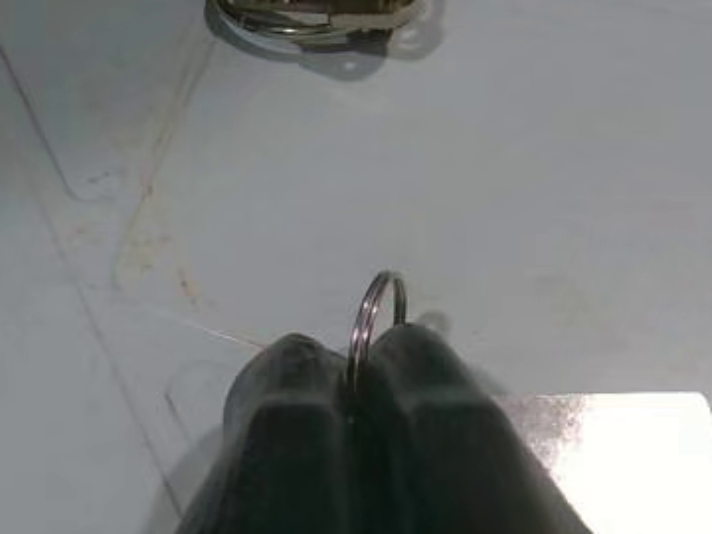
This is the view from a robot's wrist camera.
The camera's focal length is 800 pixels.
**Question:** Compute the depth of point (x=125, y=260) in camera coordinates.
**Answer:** Approximately 12.8 cm.

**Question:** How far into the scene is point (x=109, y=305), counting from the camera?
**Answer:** 12.2 cm, roughly.

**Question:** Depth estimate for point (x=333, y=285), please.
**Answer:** About 12.5 cm from the camera.

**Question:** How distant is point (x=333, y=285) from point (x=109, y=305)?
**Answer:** Straight line: 3.5 cm.

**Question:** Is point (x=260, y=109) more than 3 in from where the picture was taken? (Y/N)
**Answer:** Y

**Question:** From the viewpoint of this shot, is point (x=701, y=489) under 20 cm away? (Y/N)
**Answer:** Y

